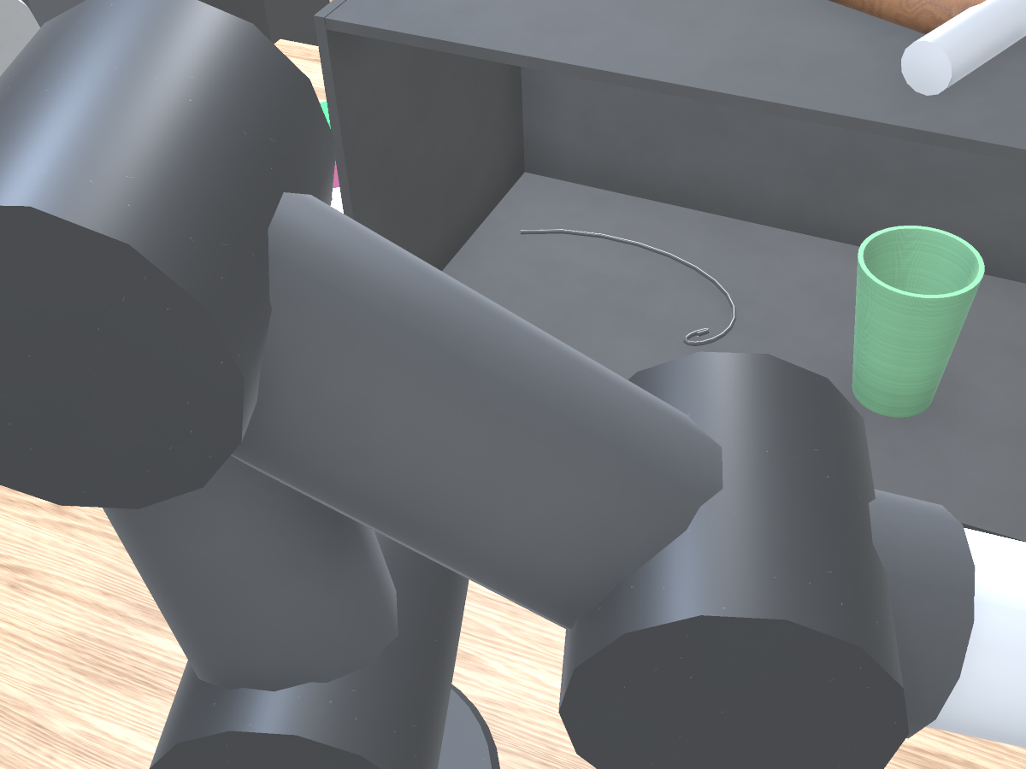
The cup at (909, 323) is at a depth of seven hundred twenty-two millimetres.
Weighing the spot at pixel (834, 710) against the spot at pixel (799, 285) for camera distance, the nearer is the spot at pixel (834, 710).
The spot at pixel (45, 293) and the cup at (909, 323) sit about five hundred twenty-nine millimetres from each other.
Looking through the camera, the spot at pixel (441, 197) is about eight hundred seventy-eight millimetres away.
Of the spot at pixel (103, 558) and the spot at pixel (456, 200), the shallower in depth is the spot at pixel (103, 558).
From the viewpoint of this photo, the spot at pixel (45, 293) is three hundred twenty millimetres away.
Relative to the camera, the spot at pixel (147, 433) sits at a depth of three hundred fifty-one millimetres.
